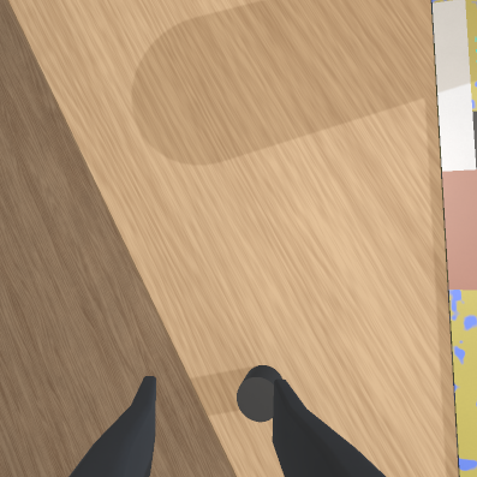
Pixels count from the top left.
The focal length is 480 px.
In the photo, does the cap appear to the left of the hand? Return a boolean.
false
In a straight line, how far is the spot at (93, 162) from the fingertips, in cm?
17.0
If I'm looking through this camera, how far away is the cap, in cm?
21.9
